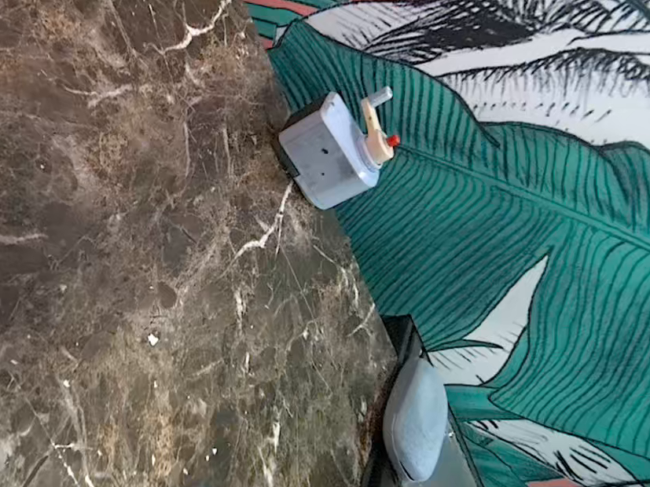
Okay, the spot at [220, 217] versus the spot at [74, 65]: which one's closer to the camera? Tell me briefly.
Looks like the spot at [74, 65].
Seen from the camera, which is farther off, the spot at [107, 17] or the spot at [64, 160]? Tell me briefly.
I'd go with the spot at [107, 17].
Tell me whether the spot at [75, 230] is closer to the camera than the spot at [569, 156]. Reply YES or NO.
YES
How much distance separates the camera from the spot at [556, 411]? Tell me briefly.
About 712 millimetres.
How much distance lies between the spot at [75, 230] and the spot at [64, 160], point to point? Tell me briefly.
About 38 millimetres.
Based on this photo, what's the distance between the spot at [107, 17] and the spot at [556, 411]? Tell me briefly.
Somewhere around 640 millimetres.
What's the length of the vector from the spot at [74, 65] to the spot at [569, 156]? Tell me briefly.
Straight line: 476 millimetres.
